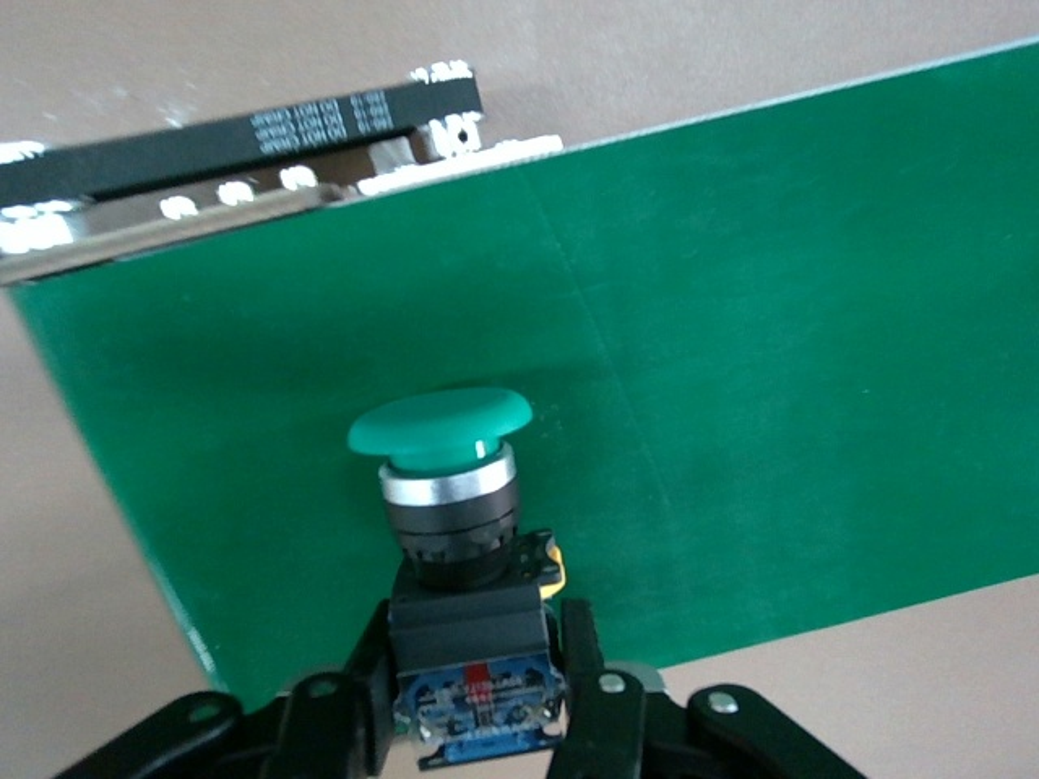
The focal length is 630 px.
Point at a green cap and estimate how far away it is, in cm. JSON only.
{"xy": [434, 434], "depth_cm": 12.9}
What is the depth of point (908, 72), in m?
0.14
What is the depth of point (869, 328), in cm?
16.1
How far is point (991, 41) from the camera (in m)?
0.21
